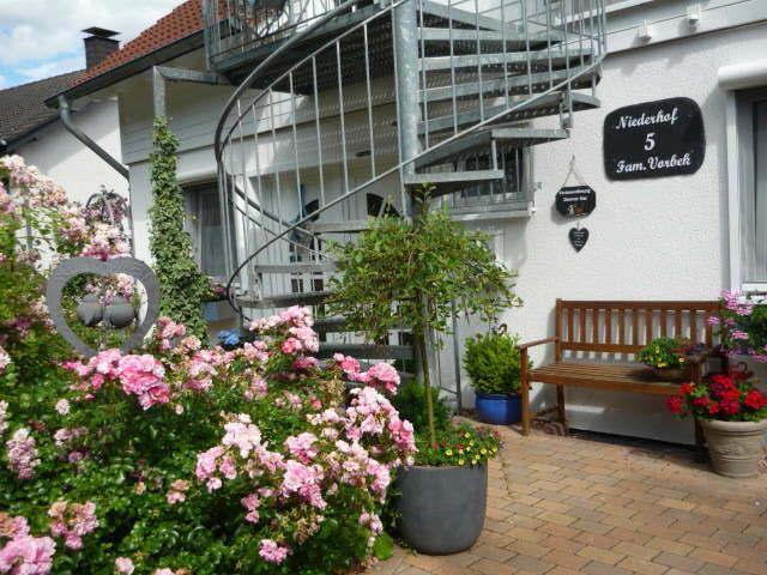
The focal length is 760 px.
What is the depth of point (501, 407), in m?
5.770
